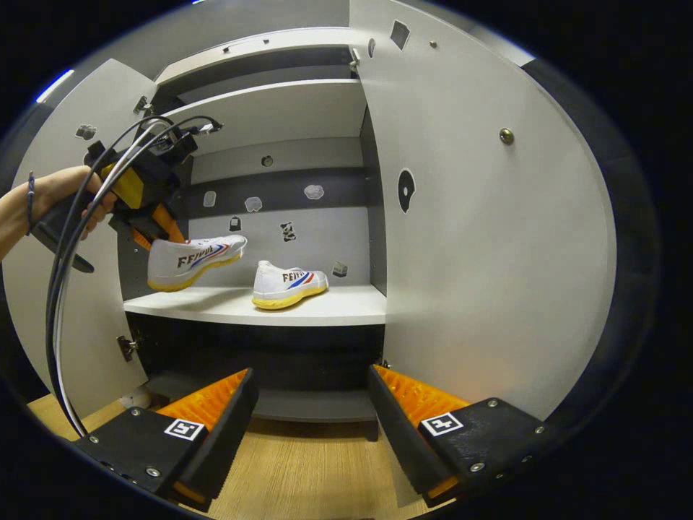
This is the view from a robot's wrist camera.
How far does the camera sit from pixel column 321, row 319?
A) 11.4 cm
B) 30.3 cm
C) 18.6 cm
Answer: B
Would you say pixel column 282, row 378 or pixel column 430, row 128 is farther from the camera?
A) pixel column 430, row 128
B) pixel column 282, row 378
Answer: B
Distance from camera to pixel column 366, row 261: does it exceed 30 cm?
A) No
B) Yes
Answer: B
please estimate depth for pixel column 391, row 231
A) 18.2 cm
B) 27.5 cm
Answer: B
Distance between pixel column 282, row 378 and pixel column 391, row 231 please
A) 65.8 cm
B) 39.0 cm
Answer: B
Work out how far pixel column 149, row 339 is from the camera's viewpoint.
A) 34.0 cm
B) 21.5 cm
Answer: A
How far does pixel column 437, row 401 lie from the point of view of this shot?
A) 9.3 cm
B) 6.1 cm
C) 4.0 cm
Answer: A
